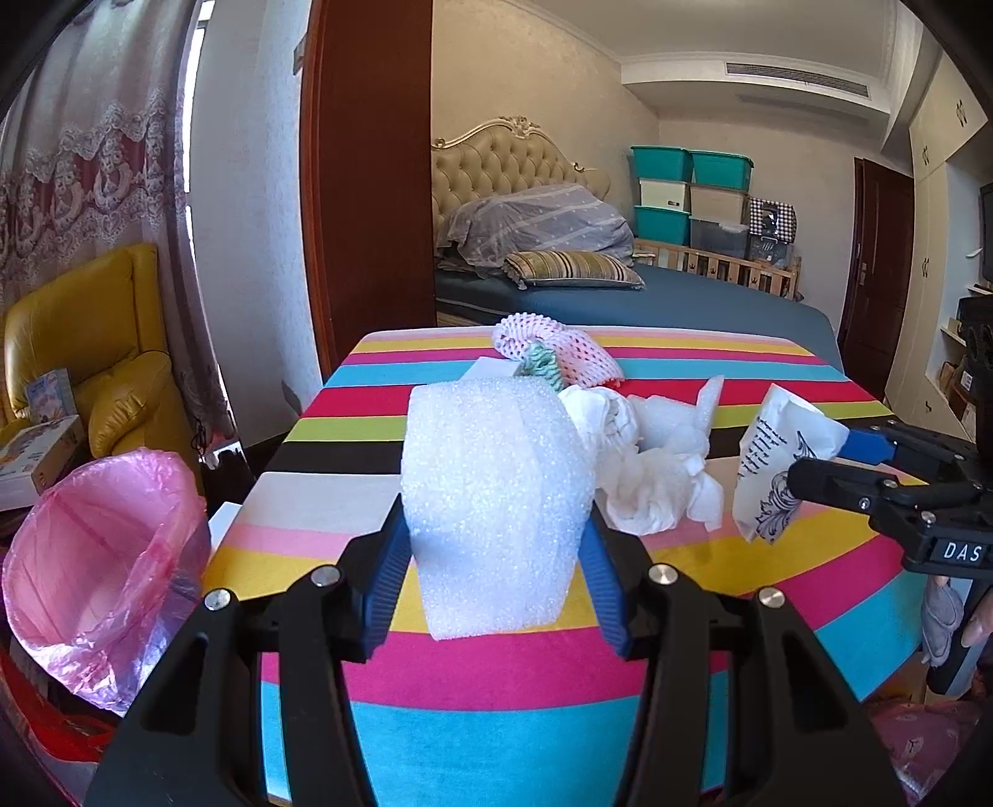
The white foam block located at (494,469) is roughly 0.05 m across.
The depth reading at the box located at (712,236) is 2.76 m.
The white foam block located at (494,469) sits 0.10 m from the camera.
